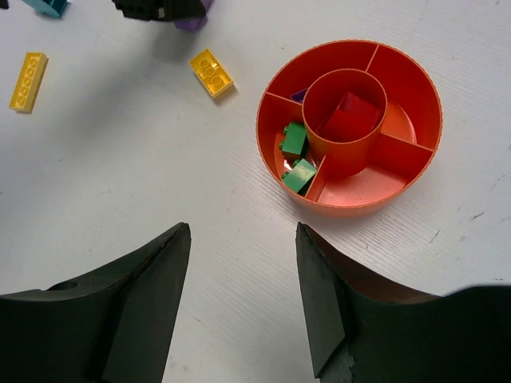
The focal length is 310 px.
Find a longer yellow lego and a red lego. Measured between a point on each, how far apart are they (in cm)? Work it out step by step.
Longer yellow lego: pixel (28, 80), depth ≈ 48.1 cm
Red lego: pixel (350, 120), depth ≈ 24.2 cm
Difference across the image ≈ 44.4 cm
Depth difference = 48.1 − 24.2 = 23.9 cm
Distance = √(difference across the image² + depth difference²) = √(44.4² + 23.9²) = 50.4 cm
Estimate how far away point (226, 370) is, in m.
0.33
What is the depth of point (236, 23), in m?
0.42
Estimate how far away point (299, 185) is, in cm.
28.9
